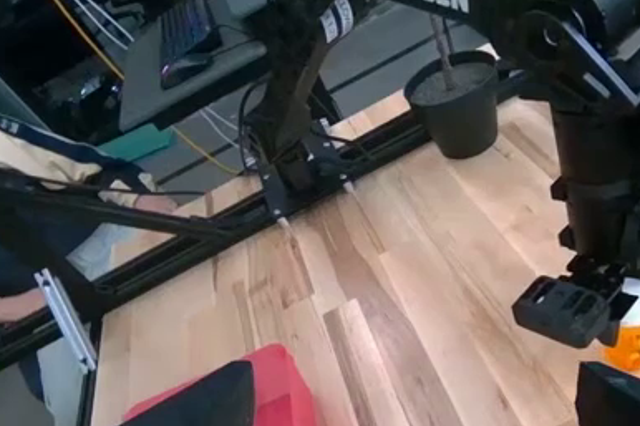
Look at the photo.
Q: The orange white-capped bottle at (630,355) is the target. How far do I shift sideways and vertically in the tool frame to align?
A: right: 196mm, down: 145mm
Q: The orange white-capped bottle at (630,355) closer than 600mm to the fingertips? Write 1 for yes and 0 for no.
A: 1
